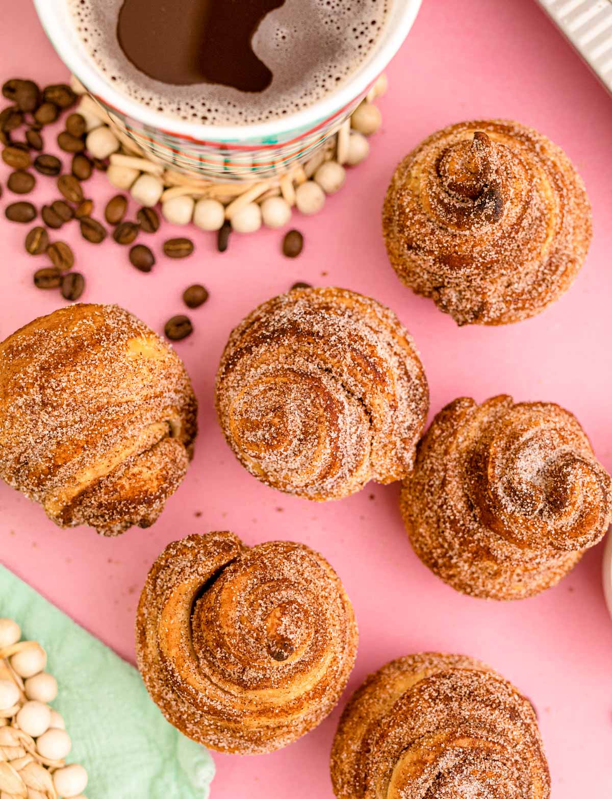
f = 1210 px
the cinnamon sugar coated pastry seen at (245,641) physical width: 3 inches.
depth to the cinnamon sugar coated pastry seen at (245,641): 16 inches.
